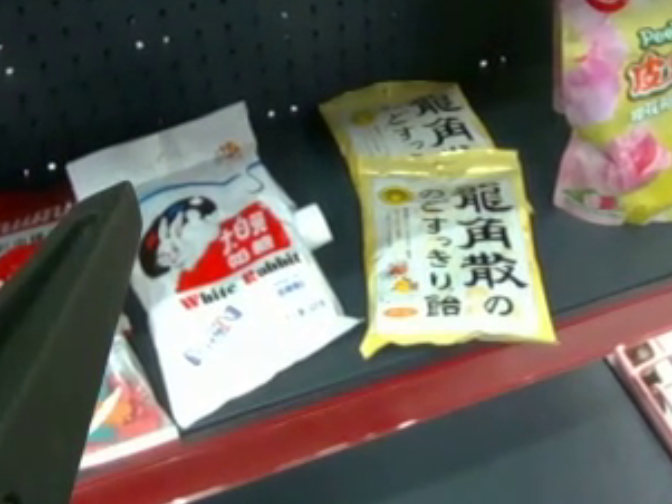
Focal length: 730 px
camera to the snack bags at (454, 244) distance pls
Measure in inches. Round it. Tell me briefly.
The snack bags at (454, 244) lies at roughly 21 inches from the camera.
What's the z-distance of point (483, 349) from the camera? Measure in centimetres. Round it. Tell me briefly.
Measured from the camera, point (483, 349) is 50 centimetres away.
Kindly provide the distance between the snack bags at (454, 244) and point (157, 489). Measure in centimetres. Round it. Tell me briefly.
As the crow flies, the snack bags at (454, 244) to point (157, 489) is 26 centimetres.
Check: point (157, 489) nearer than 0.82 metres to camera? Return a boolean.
True
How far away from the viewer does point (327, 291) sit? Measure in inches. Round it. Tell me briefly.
In this image, the depth of point (327, 291) is roughly 20 inches.
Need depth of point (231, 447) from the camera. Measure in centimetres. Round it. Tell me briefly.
From the viewpoint of this photo, point (231, 447) is 48 centimetres away.
